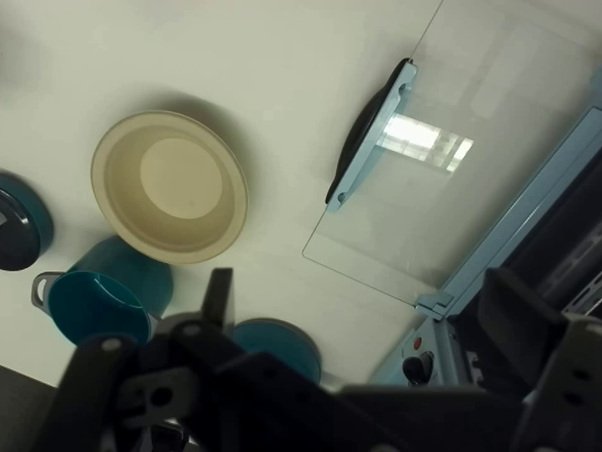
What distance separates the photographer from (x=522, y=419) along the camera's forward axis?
0.264ft

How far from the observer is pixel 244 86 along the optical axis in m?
0.414

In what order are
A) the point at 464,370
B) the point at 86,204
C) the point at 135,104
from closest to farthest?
1. the point at 464,370
2. the point at 135,104
3. the point at 86,204

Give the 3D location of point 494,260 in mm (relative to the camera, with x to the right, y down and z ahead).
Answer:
(172, 31, 426)

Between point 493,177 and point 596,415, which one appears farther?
point 493,177

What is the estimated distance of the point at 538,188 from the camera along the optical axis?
1.296 ft

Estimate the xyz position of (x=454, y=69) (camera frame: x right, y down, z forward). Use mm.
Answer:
(124, -128, 386)

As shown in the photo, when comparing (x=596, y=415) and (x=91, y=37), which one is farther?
(x=91, y=37)

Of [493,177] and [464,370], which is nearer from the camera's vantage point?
[464,370]

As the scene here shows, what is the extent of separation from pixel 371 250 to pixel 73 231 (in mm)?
339

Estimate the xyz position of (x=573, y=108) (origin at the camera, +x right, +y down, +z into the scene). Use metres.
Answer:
(0.218, -0.094, 0.390)

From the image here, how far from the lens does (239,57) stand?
1.321 ft

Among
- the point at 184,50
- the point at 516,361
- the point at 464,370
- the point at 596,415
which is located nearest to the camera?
the point at 596,415

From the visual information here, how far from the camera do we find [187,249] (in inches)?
18.22

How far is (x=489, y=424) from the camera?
90 millimetres

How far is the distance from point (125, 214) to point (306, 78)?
22.3cm

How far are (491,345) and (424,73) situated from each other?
22.7cm

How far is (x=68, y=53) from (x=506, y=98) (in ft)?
1.288

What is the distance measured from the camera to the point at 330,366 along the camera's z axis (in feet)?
1.833

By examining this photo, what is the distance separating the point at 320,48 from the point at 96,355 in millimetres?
347

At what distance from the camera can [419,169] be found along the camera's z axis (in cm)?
43.0

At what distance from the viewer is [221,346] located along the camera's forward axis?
4.25 inches

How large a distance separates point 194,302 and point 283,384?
18.62 inches
